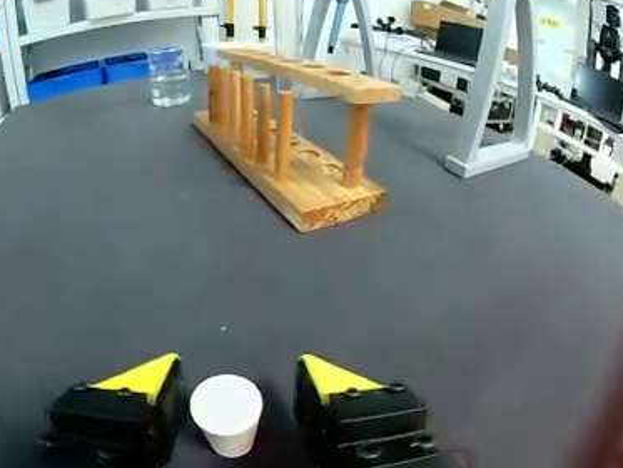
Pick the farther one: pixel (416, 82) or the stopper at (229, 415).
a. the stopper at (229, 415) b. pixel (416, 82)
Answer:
b. pixel (416, 82)
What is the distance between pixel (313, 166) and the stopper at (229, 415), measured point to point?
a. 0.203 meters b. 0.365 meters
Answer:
a. 0.203 meters
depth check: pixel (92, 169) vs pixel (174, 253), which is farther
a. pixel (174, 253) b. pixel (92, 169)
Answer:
b. pixel (92, 169)
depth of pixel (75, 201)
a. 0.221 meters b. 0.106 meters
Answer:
a. 0.221 meters
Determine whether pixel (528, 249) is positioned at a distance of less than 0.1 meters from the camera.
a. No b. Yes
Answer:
a. No
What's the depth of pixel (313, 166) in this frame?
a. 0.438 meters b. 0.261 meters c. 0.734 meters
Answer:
b. 0.261 meters
